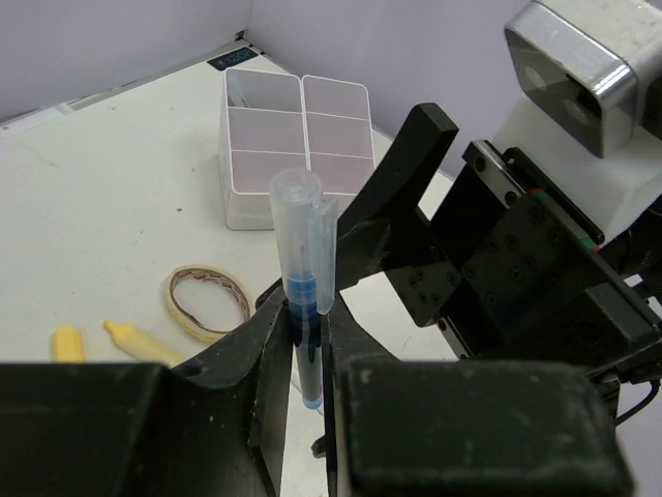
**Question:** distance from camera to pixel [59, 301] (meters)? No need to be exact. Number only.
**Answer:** 0.40

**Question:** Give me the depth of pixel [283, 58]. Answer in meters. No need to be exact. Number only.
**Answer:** 0.82

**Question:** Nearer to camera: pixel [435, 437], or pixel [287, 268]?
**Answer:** pixel [435, 437]

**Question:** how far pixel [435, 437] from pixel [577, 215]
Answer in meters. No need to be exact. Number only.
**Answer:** 0.14

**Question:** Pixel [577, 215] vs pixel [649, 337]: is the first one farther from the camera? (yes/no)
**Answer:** yes

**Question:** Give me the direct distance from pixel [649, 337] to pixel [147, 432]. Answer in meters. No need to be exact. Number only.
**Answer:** 0.13

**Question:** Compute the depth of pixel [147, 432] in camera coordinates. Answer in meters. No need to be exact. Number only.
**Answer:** 0.04

